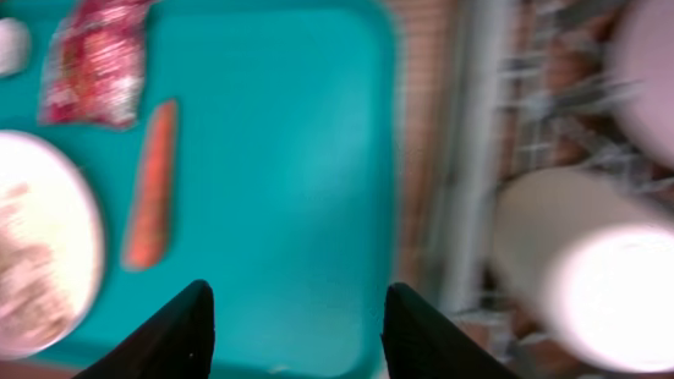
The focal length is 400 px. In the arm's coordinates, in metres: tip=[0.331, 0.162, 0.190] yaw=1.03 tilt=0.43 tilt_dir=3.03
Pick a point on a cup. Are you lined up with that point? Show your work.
Cup: at (607, 269)
Going straight down, the gripper lands at: (350, 195)
Error right in the picture ≈ 0.102 m
Error up in the picture ≈ -0.006 m
Picture right, in the arm's axes = (cos(yaw), sin(yaw)) = (cos(1.03), sin(1.03)) = (0.515, 0.857)
Picture up, in the arm's axes = (-sin(yaw), cos(yaw)) = (-0.857, 0.515)
Move = error right * picture right + error up * picture up = 0.102 * (0.515, 0.857) + (-0.006) * (-0.857, 0.515) = (0.058, 0.084) m
Goal = tip + move = (0.331, 0.162) + (0.058, 0.084) = (0.389, 0.246) m
Distance to move = sqrt(0.058^2 + 0.084^2) = 0.102 m
Lined up (within 0.02 m)? 0.102 >= 0.02, so no
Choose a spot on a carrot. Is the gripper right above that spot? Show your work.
Carrot: at (151, 185)
Going straight down, the gripper lands at: (350, 195)
Error right in the picture ≈ -0.148 m
Error up in the picture ≈ 0.006 m
Picture right, in the arm's axes = (cos(yaw), sin(yaw)) = (cos(1.03), sin(1.03)) = (0.515, 0.857)
Picture up, in the arm's axes = (-sin(yaw), cos(yaw)) = (-0.857, 0.515)
Move = error right * picture right + error up * picture up = -0.148 * (0.515, 0.857) + 0.006 * (-0.857, 0.515) = (-0.081, -0.124) m
Goal = tip + move = (0.331, 0.162) + (-0.081, -0.124) = (0.250, 0.038) m
Distance to move = sqrt((-0.081)^2 + (-0.124)^2) = 0.148 m
Lined up (within 0.02 m)? 0.148 >= 0.02, so no
